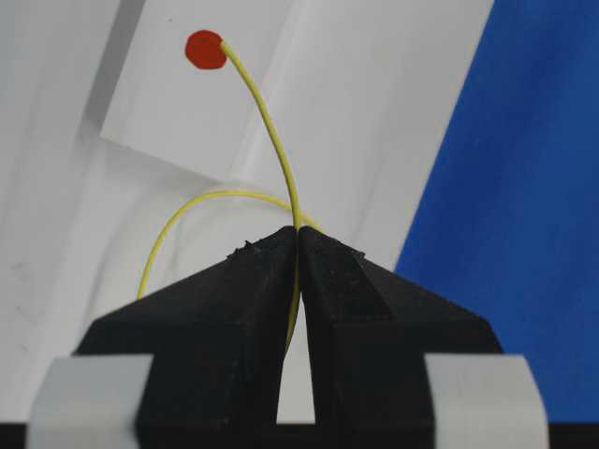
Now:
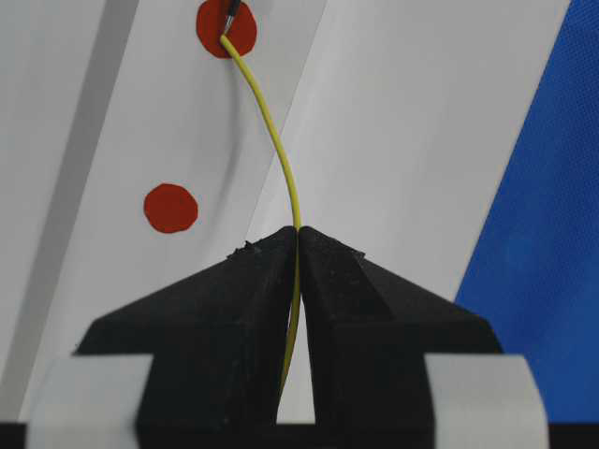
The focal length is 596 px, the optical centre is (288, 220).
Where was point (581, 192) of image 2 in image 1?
out of view
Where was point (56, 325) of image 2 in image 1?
[156, 0]
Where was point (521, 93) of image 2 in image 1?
out of view
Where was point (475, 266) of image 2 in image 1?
[493, 14]
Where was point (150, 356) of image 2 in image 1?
on the gripper
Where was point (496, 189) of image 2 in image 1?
out of view
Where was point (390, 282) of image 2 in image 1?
on the gripper
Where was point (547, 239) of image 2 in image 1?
out of view
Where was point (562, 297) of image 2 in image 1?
[565, 50]
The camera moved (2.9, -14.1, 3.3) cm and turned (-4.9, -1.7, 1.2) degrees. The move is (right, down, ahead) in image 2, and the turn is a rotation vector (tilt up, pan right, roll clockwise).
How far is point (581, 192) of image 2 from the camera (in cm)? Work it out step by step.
Match in image 1: out of view, so can't triangulate
Depth ≈ 23.4 cm
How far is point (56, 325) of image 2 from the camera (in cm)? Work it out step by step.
Match in image 1: (156, 0)
Lens distortion: small
Corrected for the turn = (156, 0) rotated by (4.9, 1.7, -1.2) degrees = (165, -56)
Shift in y = -56 - 325 = -381 px
Pixels from centre = -56 - 220 = -276 px
Depth = (focal length × move down - pixels from centre × move ahead) / shift = (596 × (-14.1) - (-276) × 3.3) / (-381) = (-8403.6 - (-910.8)) / (-381) = -7492.8 / (-381) = 19.7 cm
